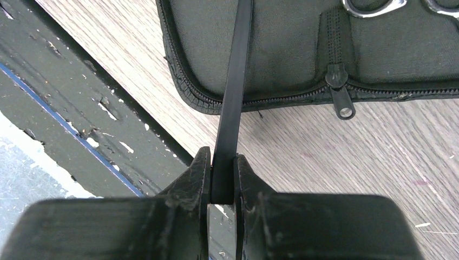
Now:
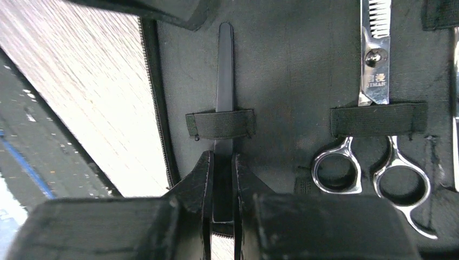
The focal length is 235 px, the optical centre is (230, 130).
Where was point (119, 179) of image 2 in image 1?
[121, 72]
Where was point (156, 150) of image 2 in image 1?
[158, 22]
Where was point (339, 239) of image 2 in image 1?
on the gripper
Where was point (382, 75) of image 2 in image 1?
out of view
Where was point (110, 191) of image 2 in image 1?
[112, 91]
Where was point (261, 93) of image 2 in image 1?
out of view
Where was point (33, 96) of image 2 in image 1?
out of view
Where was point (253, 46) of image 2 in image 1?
out of view
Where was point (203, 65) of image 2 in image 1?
out of view
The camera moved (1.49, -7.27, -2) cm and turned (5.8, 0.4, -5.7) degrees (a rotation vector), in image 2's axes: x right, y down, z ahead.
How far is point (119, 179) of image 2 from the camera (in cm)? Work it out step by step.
Match in image 1: (121, 72)
Lens distortion: small
Corrected for the turn = (121, 72) rotated by (-5.8, -0.4, 5.7) degrees = (126, 86)
Parallax in y = 86 - 179 = -93 px
Pixels from centre = 86 - 130 = -44 px
Depth = (focal length * move down - pixels from centre * move ahead) / parallax = (235 * (-7.27) - (-44) * (-2)) / (-93) = (-1708.45 - 88) / (-93) = -1796.45 / (-93) = 19.3 cm
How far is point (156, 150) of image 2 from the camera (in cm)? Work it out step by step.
Match in image 1: (158, 22)
Lens distortion: small
Corrected for the turn = (158, 22) rotated by (-5.8, -0.4, 5.7) degrees = (169, 43)
Parallax in y = 43 - 150 = -107 px
Pixels from centre = 43 - 130 = -87 px
Depth = (focal length * move down - pixels from centre * move ahead) / parallax = (235 * (-7.27) - (-87) * (-2)) / (-107) = (-1708.45 - 174) / (-107) = -1882.45 / (-107) = 17.6 cm
